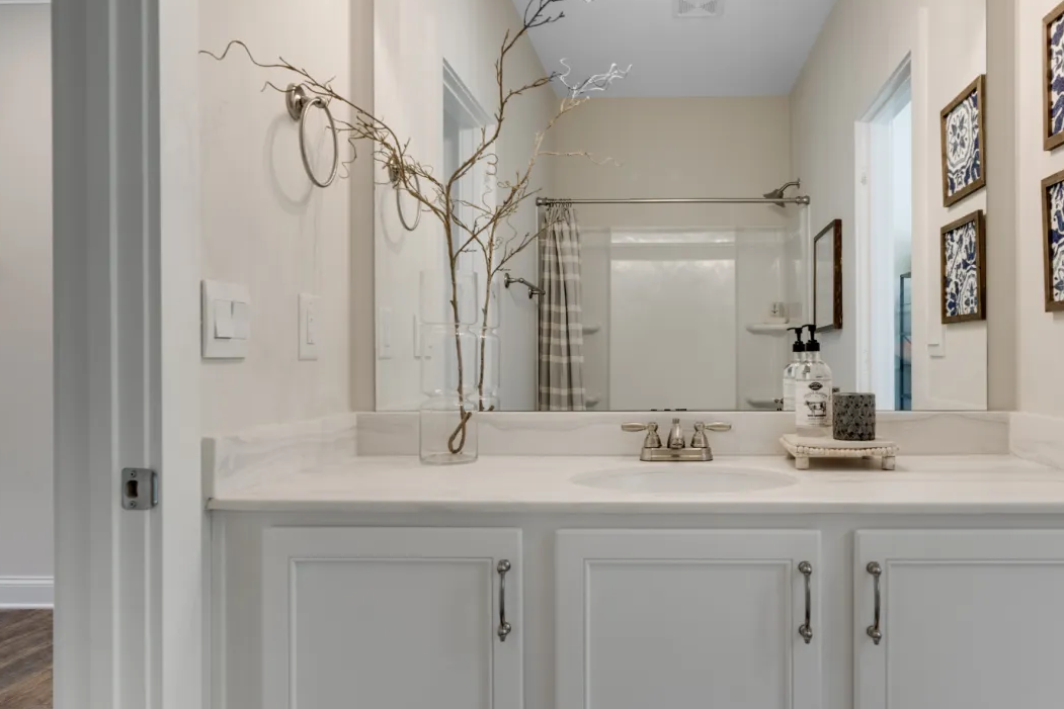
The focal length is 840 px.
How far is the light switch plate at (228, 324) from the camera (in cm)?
132.7
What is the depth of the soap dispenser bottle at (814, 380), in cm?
181.3
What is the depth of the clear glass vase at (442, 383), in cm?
183.8
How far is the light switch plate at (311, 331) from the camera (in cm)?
167.9
